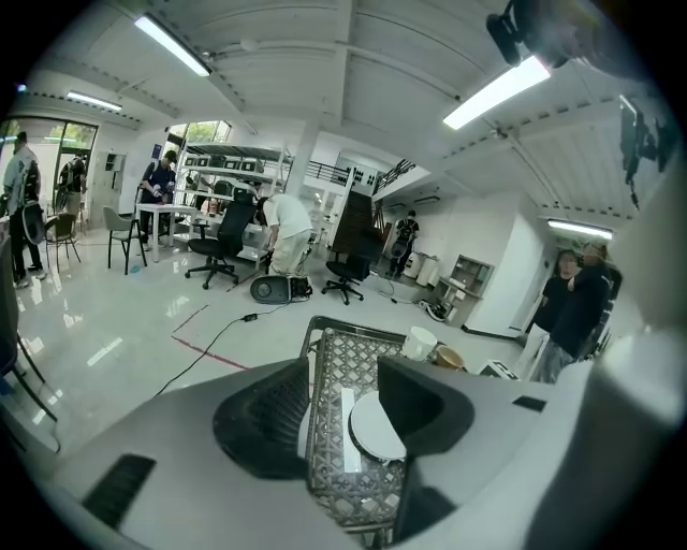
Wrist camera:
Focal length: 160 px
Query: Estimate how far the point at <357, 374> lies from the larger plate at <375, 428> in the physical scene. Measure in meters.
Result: 0.16
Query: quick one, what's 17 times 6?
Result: 17 times 6 is 102.
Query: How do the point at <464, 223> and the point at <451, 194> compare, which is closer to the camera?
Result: point at <464, 223>
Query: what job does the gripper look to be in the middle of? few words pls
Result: Handling dishes at a rack
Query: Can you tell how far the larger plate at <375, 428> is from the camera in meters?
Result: 0.25
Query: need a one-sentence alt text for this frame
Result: Fisheye view from a gripper in a bright white workshop, with several people and office chairs in the background.
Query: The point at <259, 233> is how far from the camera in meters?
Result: 2.30
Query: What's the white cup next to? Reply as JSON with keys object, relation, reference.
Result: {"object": "white cup", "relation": "next to", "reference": "brown cup"}
